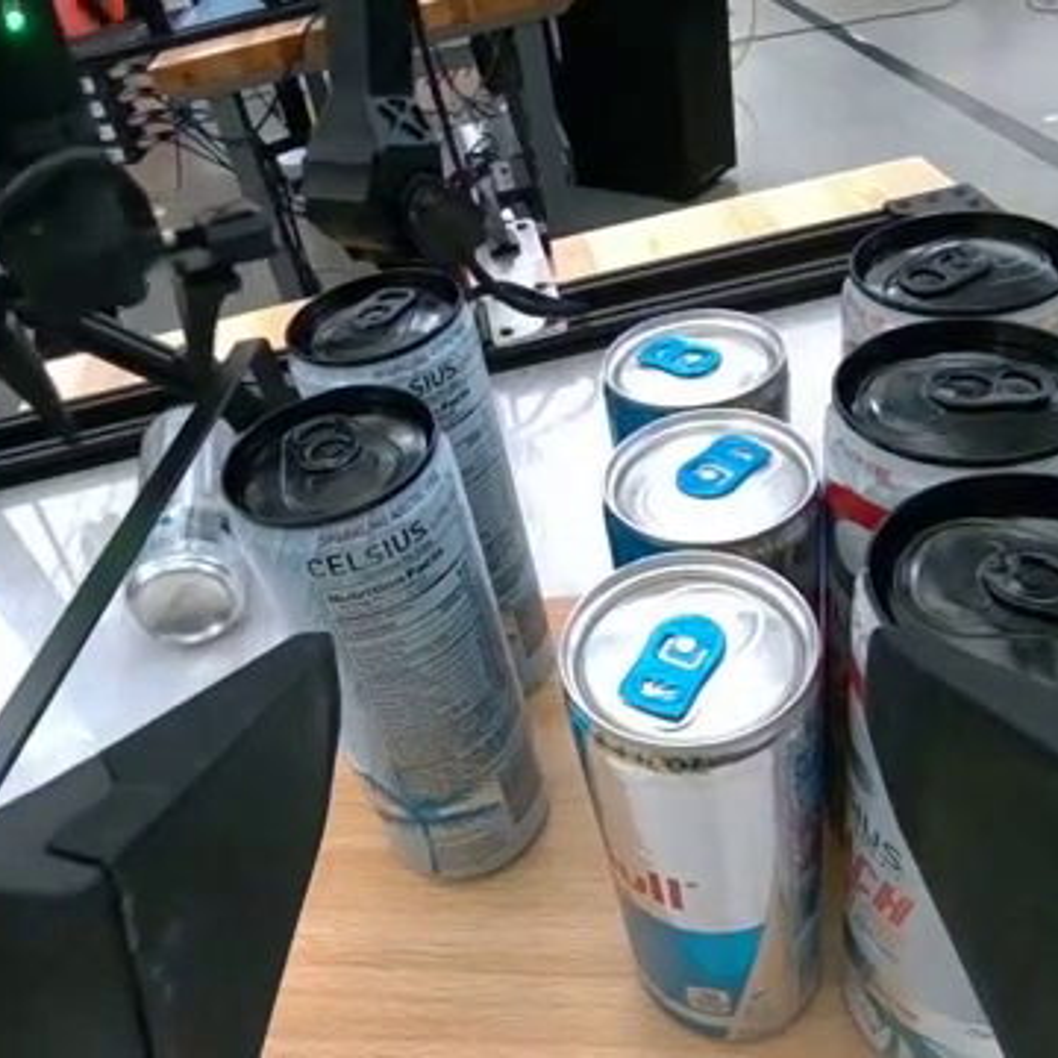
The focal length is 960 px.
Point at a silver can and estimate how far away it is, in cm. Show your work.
Position in the image: (689, 645)
Edge pixels: (592, 796), (818, 796)
Size in pixels = 818 - 592 = 226 px
Real size ≈ 4.8 cm
Depth = focal length × real size / size in pixels = 960 × 4.8 / 226 = 20.4 cm
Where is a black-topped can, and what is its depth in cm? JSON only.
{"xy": [950, 265], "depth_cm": 25.3}
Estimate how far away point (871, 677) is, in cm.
11.0
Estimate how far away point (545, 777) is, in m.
0.319
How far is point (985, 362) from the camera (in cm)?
21.6
